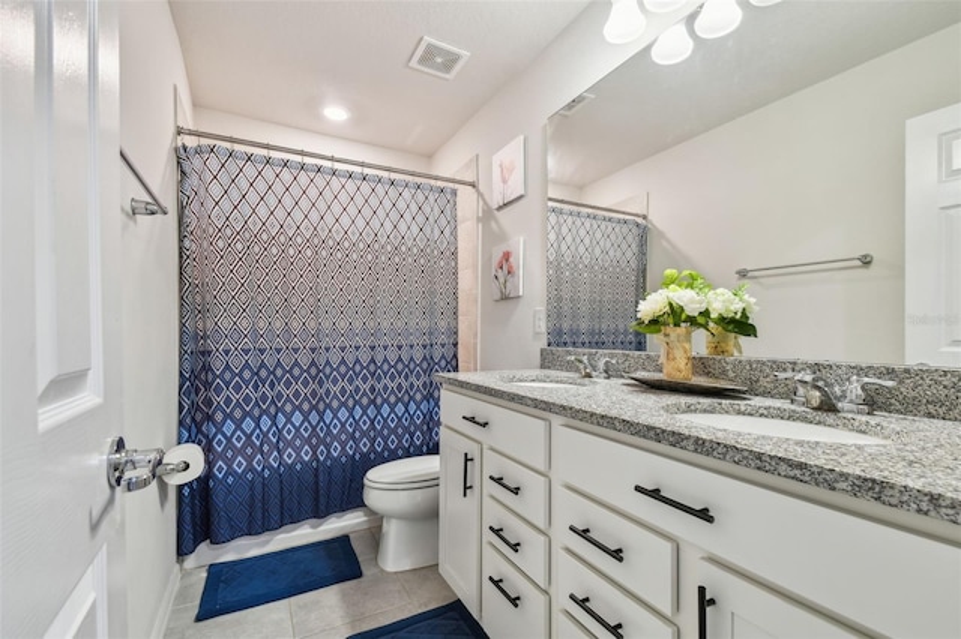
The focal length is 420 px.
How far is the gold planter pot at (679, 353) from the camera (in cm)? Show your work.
Endpoints: (676, 326), (676, 380)
True span ≈ 16.5 cm
Span in pixels = 380 − 326 = 54 px
Depth = focal length × true span / span in pixels = 420 × 16.5 / 54 = 128.3 cm
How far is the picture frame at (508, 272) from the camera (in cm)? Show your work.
Endpoints: (508, 240), (507, 299)
True span ≈ 30.7 cm
Span in pixels = √((508 − 507)² + (299 − 240)²) = 59 px
Depth = focal length × true span / span in pixels = 420 × 30.7 / 59 = 218.5 cm
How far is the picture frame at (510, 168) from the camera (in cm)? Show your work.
Endpoints: (524, 135), (493, 208)
True span ≈ 41.2 cm
Span in pixels = √((524 − 493)² + (208 − 135)²) = 79 px
Depth = focal length × true span / span in pixels = 420 × 41.2 / 79 = 219.0 cm
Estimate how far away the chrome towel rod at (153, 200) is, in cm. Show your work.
Endpoints: (119, 148), (166, 214)
True span ≈ 23.3 cm
Span in pixels = √((166 − 119)² + (214 − 148)²) = 81 px
Depth = focal length × true span / span in pixels = 420 × 23.3 / 81 = 120.8 cm
